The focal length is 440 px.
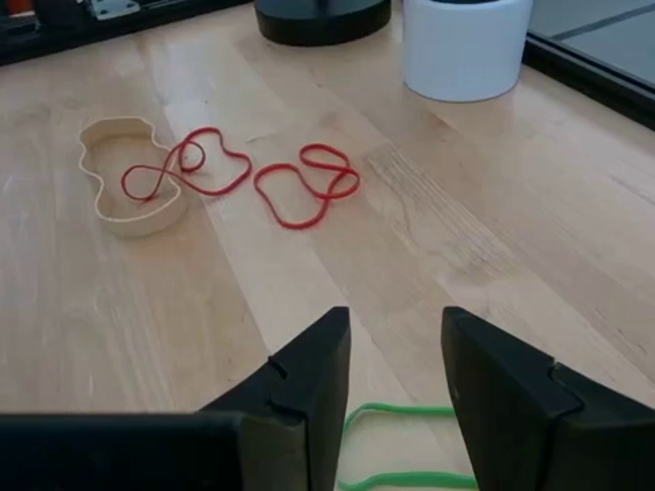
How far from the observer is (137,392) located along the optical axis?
0.696 feet

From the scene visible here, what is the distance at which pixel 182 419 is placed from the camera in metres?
0.036

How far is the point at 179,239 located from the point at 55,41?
39.2 centimetres

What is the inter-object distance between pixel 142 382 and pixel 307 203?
141 millimetres

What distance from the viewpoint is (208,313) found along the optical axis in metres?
0.239

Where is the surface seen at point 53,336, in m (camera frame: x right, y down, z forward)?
(-0.145, 0.048, 0.241)

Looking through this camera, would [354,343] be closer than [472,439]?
No

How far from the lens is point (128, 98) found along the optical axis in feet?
1.379

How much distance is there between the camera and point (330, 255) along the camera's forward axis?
0.838 ft

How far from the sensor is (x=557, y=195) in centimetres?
26.6

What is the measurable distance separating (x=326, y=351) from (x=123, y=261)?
0.231 meters

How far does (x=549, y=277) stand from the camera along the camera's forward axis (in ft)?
0.740

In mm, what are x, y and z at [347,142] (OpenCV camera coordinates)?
(15, -77, 331)

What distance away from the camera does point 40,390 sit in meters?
0.219

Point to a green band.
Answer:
(389, 408)

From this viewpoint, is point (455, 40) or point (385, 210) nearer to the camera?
point (385, 210)

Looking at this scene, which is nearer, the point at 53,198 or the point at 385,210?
the point at 385,210

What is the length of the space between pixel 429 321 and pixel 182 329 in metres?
0.127
